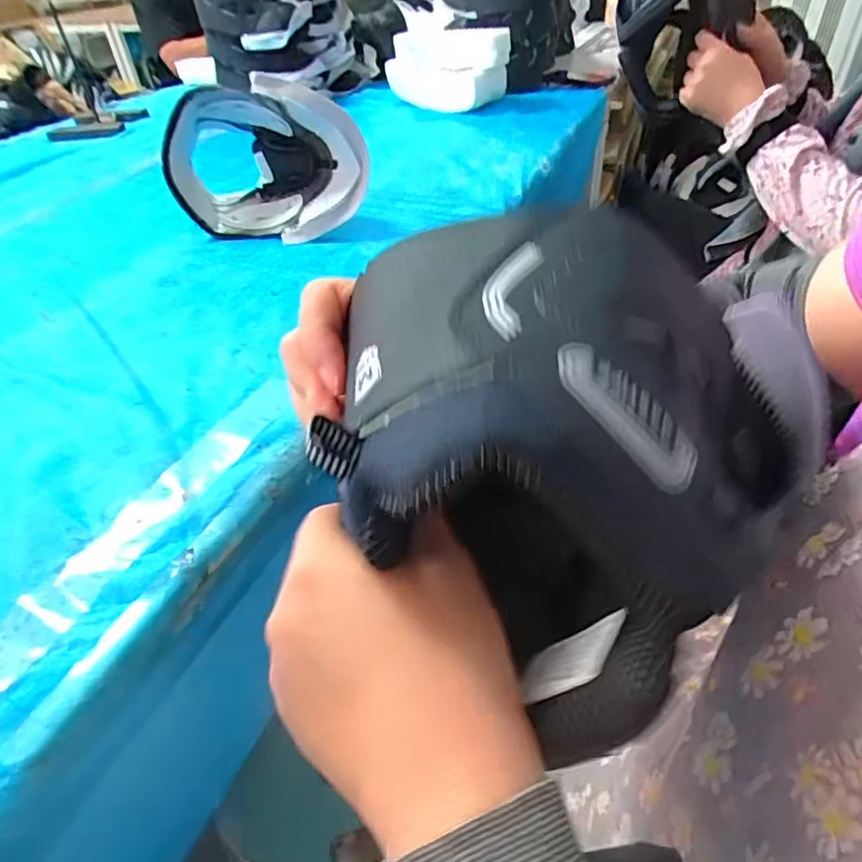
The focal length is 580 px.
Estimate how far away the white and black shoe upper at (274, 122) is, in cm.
76.8
